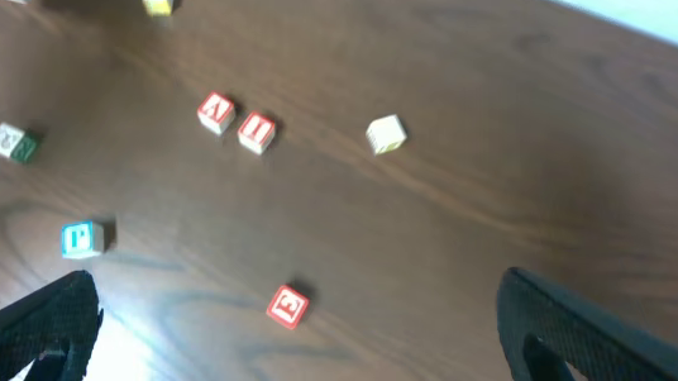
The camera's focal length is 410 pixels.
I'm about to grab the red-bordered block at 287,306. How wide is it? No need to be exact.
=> 3 cm
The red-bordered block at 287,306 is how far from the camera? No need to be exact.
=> 39 cm
